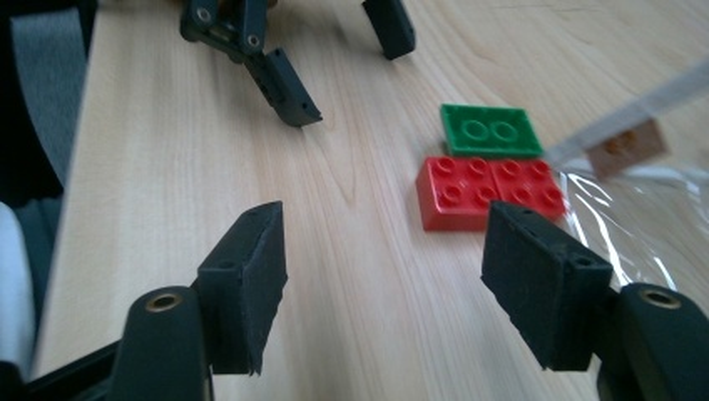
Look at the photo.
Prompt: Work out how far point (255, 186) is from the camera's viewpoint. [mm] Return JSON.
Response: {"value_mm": 175}

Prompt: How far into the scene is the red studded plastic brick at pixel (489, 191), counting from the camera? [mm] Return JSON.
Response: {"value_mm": 166}

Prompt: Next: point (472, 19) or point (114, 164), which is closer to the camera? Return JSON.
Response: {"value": "point (114, 164)"}

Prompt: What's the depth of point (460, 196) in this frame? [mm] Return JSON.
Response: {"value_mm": 161}

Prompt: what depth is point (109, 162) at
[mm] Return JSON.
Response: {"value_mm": 170}

